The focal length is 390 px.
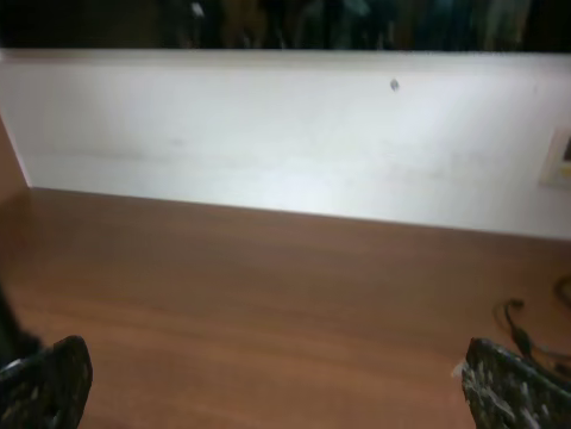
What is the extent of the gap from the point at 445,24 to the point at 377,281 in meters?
0.564

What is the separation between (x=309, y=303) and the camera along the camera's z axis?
71.9 cm

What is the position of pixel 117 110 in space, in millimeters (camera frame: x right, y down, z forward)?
(-439, -271, 995)

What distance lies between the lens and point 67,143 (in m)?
1.072

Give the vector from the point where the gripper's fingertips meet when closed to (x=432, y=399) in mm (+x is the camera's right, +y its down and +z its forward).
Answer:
(209, 226, 449)

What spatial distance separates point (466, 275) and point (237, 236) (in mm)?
508

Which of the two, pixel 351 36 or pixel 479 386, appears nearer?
pixel 479 386

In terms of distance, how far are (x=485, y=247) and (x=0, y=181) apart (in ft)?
4.226

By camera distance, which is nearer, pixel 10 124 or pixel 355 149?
pixel 355 149

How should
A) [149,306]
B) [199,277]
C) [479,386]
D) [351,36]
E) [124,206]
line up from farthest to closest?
[124,206]
[351,36]
[199,277]
[149,306]
[479,386]

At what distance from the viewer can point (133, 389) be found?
55.4 centimetres

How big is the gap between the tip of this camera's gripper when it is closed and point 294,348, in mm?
559

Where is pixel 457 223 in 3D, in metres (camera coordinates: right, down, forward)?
(0.425, 0.022, 0.960)

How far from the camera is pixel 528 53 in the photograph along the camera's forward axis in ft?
2.663

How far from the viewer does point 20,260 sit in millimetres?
827

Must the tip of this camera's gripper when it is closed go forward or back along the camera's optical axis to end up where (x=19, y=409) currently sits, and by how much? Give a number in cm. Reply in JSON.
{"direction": "back", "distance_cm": 2.6}

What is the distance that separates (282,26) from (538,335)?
0.806 m

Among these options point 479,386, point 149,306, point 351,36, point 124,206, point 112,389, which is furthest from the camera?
point 124,206

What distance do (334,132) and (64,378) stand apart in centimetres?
87.6

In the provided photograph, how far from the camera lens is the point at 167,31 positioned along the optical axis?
3.109ft

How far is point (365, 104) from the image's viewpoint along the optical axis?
869mm

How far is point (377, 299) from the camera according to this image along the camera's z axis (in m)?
0.727

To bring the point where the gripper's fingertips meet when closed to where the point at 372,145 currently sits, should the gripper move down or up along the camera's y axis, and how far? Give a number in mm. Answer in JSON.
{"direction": "up", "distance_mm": 195}

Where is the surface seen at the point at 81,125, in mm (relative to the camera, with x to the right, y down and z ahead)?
(-556, -241, 1037)

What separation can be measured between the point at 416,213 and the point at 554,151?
1.037 ft

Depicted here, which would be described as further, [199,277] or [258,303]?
[199,277]

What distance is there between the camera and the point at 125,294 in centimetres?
73.2
